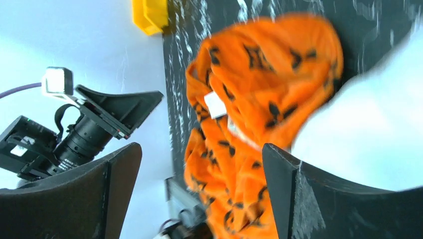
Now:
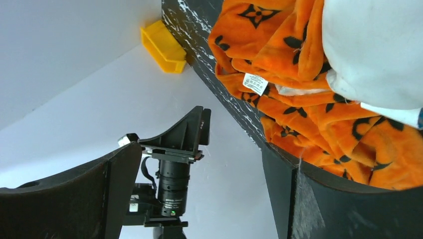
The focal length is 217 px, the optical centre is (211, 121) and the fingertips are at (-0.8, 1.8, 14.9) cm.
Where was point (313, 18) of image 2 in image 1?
[302, 112]
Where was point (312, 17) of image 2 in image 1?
[302, 109]
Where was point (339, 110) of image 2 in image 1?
[262, 174]
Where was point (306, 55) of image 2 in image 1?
[282, 133]
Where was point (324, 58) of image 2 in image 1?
[290, 143]
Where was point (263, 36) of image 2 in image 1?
[251, 79]
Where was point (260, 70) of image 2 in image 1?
[235, 110]
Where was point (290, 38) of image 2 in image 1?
[274, 106]
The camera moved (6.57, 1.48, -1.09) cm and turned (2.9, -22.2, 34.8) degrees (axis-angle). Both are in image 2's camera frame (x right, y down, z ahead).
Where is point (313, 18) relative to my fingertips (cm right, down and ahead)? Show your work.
Same point in image 1: (302, 112)
Lens distortion: small
Corrected for the turn = (302, 112) rotated by (-2.9, 22.2, -34.8) degrees = (393, 28)
Parallax in x = 393 − 313 = 80 px
Pixels from centre = 393 − 211 = 182 px
Depth = (focal length × move right − pixels from centre × move ahead) ÷ parallax = (217 × 6.57 − 182 × (-1.09)) ÷ 80 = (1425.69 − (-198.38)) ÷ 80 = 1624.07 ÷ 80 = 20.3 cm
Right of the camera = (x − centre x) × depth ÷ focal length = (313 − 211) × 20.3 ÷ 217 = 9.5 cm
Down from the camera = (y − centre y) × depth ÷ focal length = (18 − 121) × 20.3 ÷ 217 = -9.6 cm
From the fingertips = (right, down, depth) − fingertips = (9.5, -9.6, 20.3) − (-0.8, 1.8, 14.9) = (10.3, -11.4, 5.4) cm
Between the fingers? no
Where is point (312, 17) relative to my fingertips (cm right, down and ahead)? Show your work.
Same point in image 1: (302, 109)
Lens distortion: small
Corrected for the turn = (302, 109) rotated by (-2.9, 22.2, -34.8) degrees = (390, 26)
Parallax in x = 390 − 312 = 78 px
Pixels from centre = 390 − 211 = 179 px
Depth = (focal length × move right − pixels from centre × move ahead) ÷ parallax = (217 × 6.57 − 179 × (-1.09)) ÷ 78 = (1425.69 − (-195.11)) ÷ 78 = 1620.8 ÷ 78 = 20.8 cm
Right of the camera ≈ 9.8 cm
Down from the camera ≈ -10.2 cm
From the fingertips = (right, down, depth) − fingertips = (9.8, -10.2, 20.8) − (-0.8, 1.8, 14.9) = (10.6, -12.0, 5.9) cm
Between the fingers? no
